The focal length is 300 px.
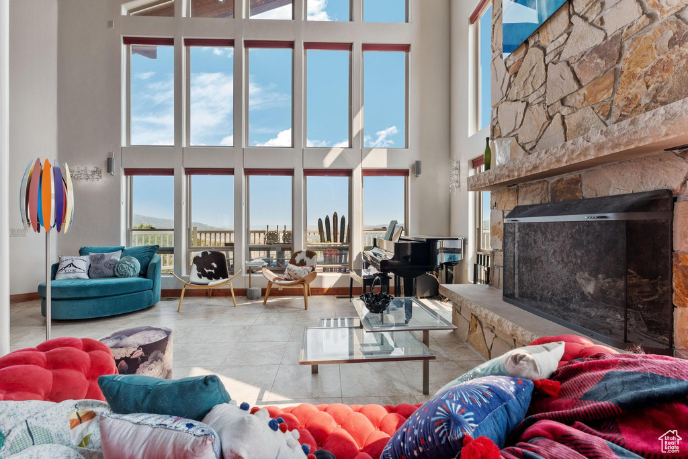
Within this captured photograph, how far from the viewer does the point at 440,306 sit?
4.44 m

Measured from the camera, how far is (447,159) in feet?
18.2

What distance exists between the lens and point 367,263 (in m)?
5.26

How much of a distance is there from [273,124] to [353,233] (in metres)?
2.48

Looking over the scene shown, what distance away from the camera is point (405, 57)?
5594 millimetres

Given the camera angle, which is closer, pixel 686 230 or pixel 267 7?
pixel 686 230

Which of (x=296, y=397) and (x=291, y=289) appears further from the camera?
(x=291, y=289)

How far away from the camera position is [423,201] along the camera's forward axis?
18.1 feet

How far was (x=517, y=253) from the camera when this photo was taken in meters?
2.58

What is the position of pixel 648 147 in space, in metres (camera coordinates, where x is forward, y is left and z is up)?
(1.45, -1.47, 0.40)

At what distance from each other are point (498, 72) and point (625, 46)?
152cm

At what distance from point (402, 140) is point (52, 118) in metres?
6.09

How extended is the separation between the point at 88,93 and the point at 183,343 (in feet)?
16.4

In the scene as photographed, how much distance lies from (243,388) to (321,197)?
3838 millimetres

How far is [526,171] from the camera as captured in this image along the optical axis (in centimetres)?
221

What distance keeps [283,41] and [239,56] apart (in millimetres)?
837

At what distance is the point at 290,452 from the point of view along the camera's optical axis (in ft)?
2.48

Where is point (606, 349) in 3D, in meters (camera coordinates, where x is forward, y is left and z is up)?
(1.06, -0.92, -0.42)

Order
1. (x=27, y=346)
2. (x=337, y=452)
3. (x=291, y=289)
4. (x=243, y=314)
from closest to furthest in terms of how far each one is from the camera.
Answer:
(x=337, y=452)
(x=27, y=346)
(x=243, y=314)
(x=291, y=289)

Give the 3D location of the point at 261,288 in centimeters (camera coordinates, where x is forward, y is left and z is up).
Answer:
(530, 146, -104)

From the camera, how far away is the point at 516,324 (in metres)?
2.02

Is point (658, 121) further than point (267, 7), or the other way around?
point (267, 7)

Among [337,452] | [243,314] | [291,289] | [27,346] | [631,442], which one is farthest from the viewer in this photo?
[291,289]
